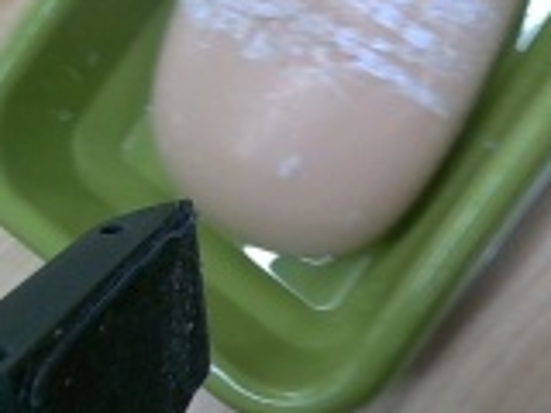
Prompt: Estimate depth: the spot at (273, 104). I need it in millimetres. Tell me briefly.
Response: Estimated at 140 mm.

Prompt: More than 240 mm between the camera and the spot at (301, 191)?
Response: No

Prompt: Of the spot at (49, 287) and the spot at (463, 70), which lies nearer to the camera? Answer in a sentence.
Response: The spot at (49, 287) is in front.

